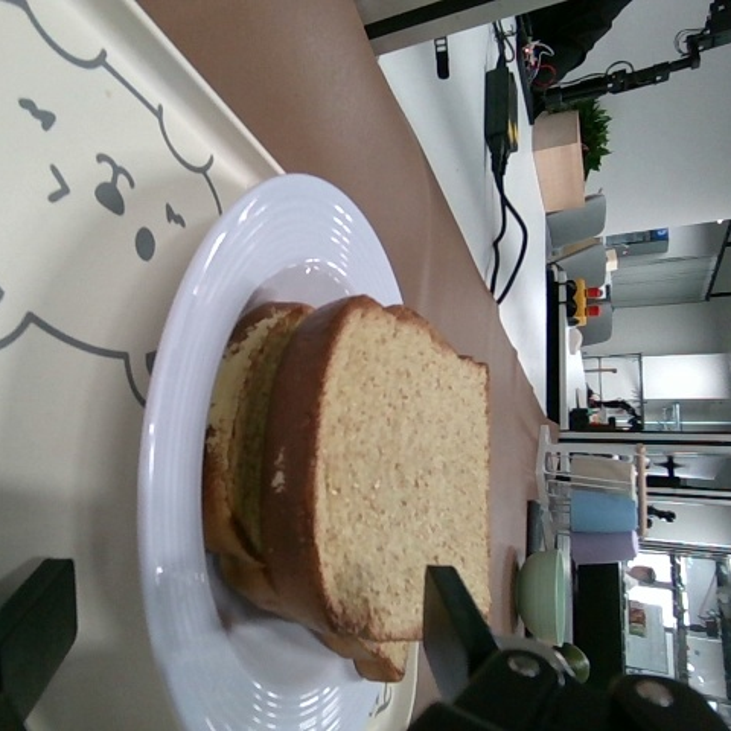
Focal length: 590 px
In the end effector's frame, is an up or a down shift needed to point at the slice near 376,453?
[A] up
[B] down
[A] up

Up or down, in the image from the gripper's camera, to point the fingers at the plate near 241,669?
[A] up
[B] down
[B] down

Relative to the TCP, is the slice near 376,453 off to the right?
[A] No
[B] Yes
[B] Yes

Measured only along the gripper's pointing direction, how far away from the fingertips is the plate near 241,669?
0.013 m

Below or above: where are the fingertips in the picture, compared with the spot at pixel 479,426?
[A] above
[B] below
[B] below

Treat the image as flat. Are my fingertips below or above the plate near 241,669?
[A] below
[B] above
[B] above

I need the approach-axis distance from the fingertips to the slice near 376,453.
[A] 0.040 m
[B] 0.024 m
[B] 0.024 m

